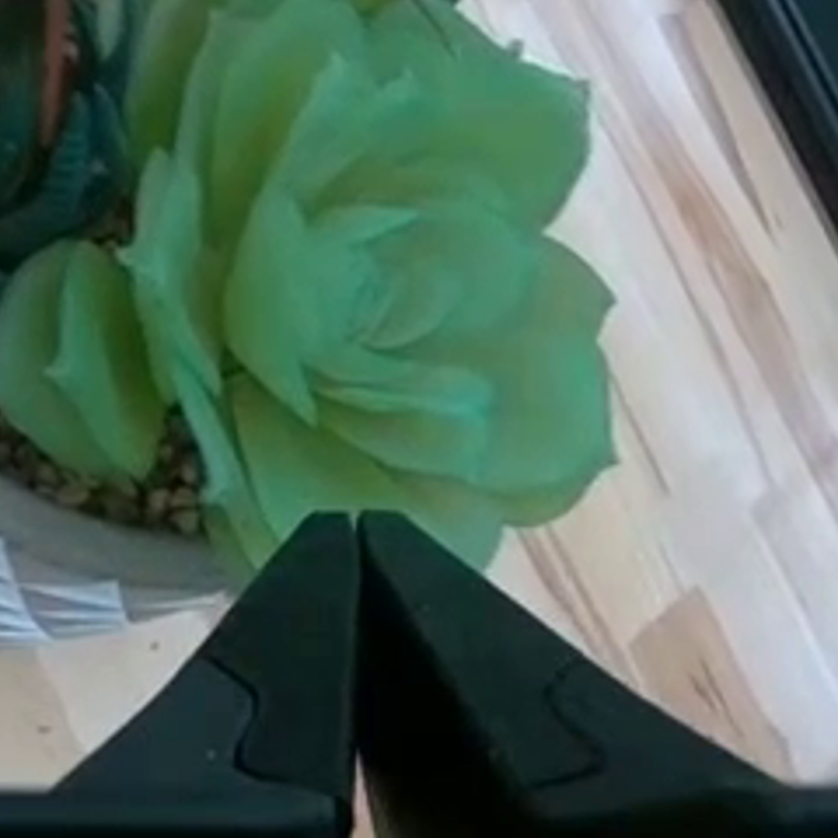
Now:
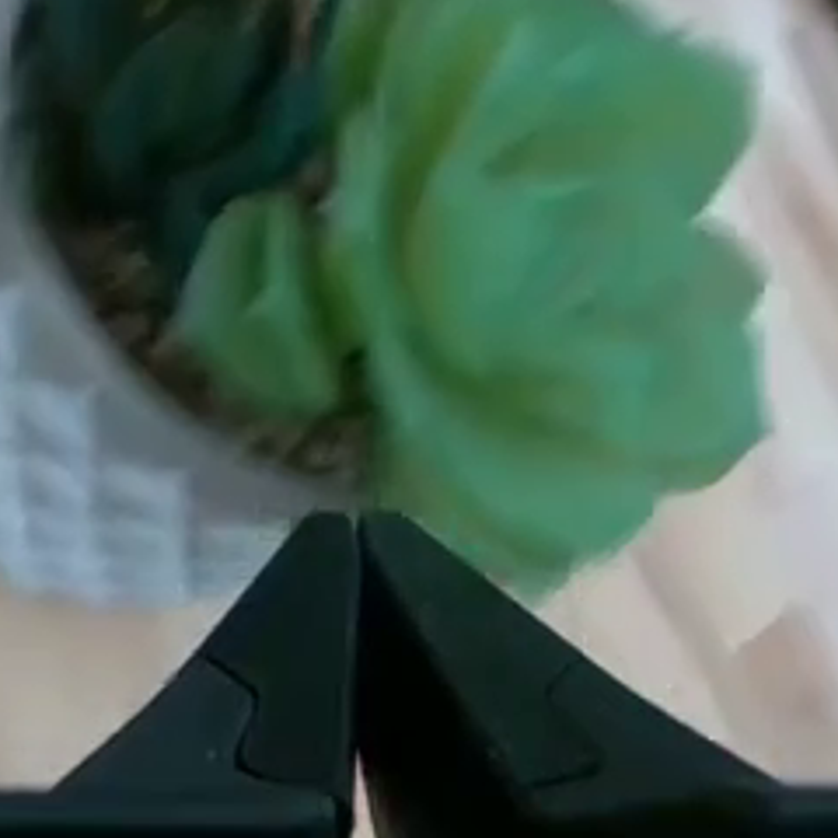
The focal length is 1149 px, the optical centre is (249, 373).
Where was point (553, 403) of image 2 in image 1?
[389, 443]
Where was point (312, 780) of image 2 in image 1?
on the gripper
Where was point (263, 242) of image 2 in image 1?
[60, 298]
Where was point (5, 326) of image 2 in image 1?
out of view
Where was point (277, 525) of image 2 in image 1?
[111, 581]
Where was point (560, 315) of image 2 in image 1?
[392, 352]
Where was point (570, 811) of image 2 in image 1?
on the gripper
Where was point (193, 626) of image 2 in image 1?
[72, 657]
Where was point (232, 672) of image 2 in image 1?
on the gripper
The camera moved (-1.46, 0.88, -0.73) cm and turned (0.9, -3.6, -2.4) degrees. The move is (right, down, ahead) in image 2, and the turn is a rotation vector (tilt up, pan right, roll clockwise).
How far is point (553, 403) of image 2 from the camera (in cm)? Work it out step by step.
Match in image 1: (389, 443)
Lens distortion: small
Without the rotation = (389, 443) rotated by (-0.9, 3.6, 2.4) degrees = (460, 469)
Shift in x = 460 - 553 = -93 px
Pixels from centre = 460 - 249 = 211 px
Depth = (focal length * move right - pixels from centre * move ahead) / shift = (1149 * (-1.46) - 211 * (-0.73)) / (-93) = (-1677.54 - (-154.03)) / (-93) = -1523.51 / (-93) = 16.4 cm
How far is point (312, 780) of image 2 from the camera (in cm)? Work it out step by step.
Match in image 1: it moves with the camera, so can't triangulate
Depth: about 6.1 cm
